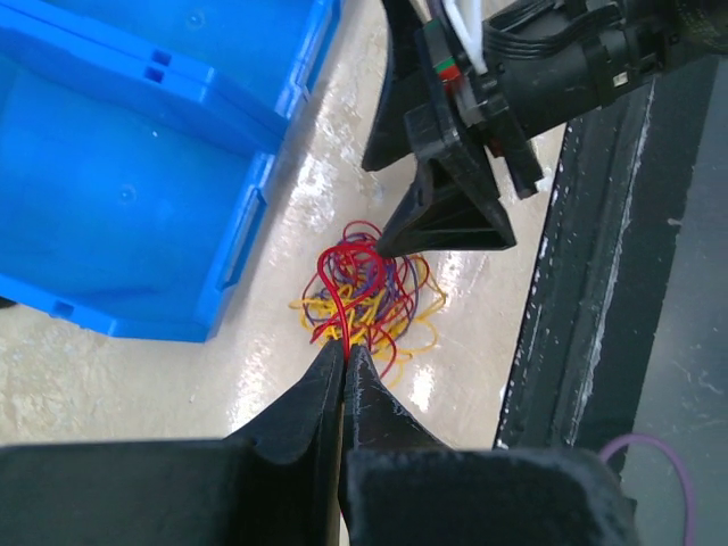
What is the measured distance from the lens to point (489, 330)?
37.0cm

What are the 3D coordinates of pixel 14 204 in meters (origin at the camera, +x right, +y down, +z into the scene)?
(-0.284, -0.058, 0.348)

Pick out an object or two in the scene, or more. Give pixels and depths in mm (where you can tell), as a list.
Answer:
- cables (365,299)
- blue bin (114,171): 353 mm

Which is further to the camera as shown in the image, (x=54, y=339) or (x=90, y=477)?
(x=54, y=339)

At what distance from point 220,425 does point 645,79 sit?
35.9 centimetres

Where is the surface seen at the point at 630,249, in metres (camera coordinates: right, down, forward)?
(0.217, -0.023, 0.367)

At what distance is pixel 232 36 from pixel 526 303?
32.5 centimetres

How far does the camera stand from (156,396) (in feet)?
1.171

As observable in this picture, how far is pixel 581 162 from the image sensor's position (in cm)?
37.0

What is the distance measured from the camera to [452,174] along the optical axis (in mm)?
171

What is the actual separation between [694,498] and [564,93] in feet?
1.245

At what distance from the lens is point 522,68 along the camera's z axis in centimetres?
17.8

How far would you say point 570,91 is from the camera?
0.179 m

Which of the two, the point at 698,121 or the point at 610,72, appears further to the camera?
the point at 698,121

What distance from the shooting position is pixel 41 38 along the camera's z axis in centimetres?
24.5

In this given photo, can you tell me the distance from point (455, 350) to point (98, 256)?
0.983 feet

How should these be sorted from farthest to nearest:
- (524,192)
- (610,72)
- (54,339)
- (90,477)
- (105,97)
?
(54,339)
(105,97)
(524,192)
(610,72)
(90,477)

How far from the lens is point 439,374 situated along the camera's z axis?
368mm
